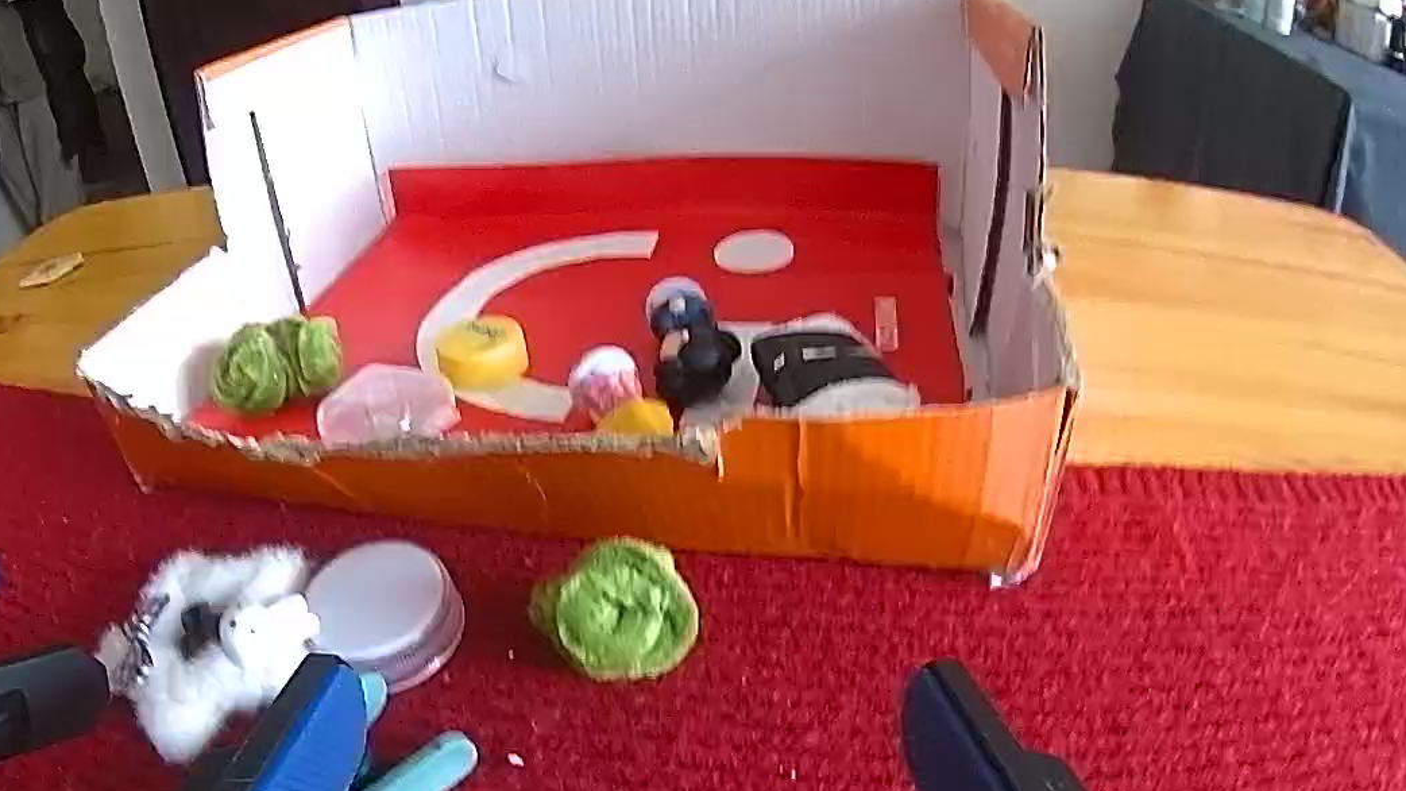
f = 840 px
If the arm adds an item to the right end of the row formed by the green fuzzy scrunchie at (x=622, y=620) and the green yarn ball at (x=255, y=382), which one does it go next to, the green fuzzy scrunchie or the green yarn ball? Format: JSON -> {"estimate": "the green fuzzy scrunchie"}
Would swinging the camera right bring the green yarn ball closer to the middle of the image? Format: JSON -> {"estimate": "no"}
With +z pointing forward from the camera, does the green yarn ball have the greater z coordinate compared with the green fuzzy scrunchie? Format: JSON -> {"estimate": "yes"}
